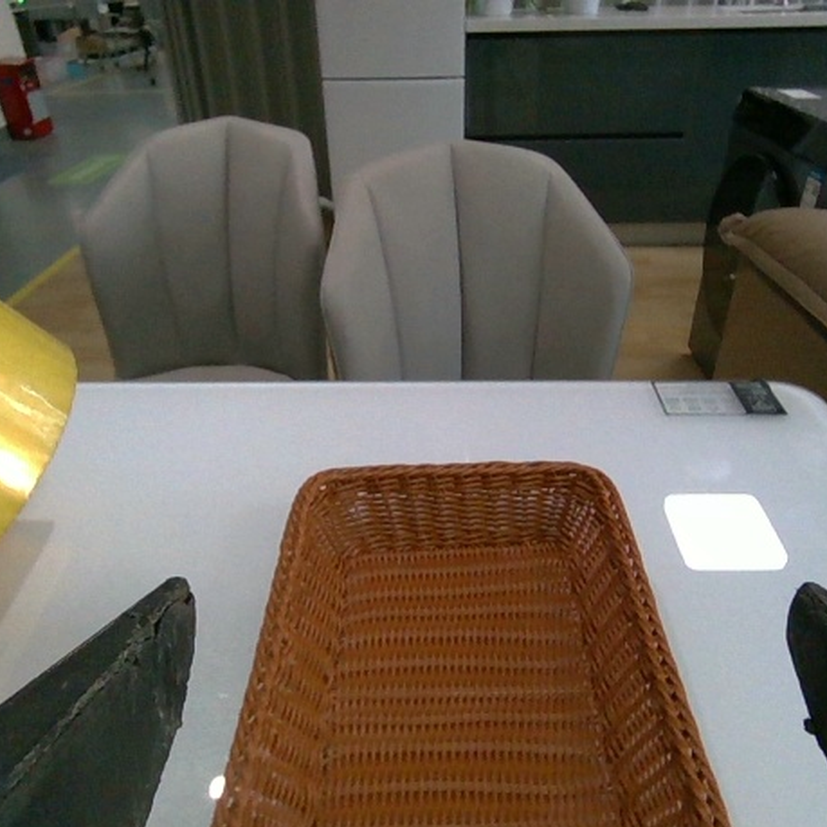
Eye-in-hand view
| Cam view up-or-down from the tool axis for the empty basket located at <469, 705> | down |
| estimated depth of the empty basket located at <469, 705> | 46 cm |
